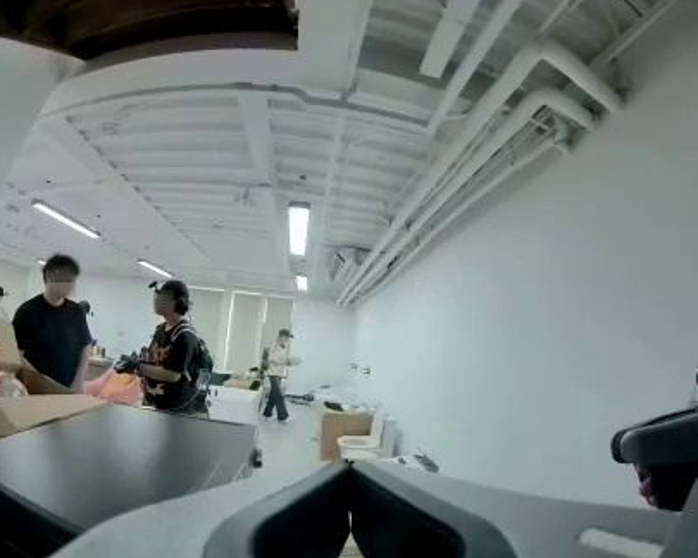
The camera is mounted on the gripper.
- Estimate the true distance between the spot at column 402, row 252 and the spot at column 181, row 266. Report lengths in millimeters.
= 4375
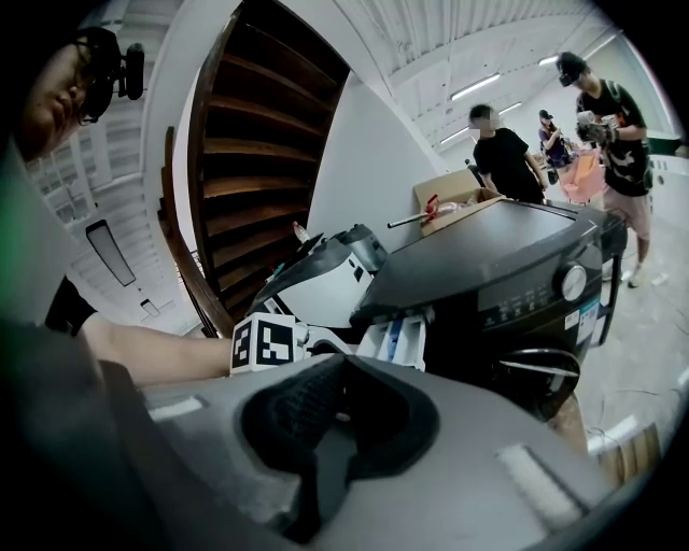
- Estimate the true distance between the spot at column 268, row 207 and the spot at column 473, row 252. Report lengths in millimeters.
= 1687
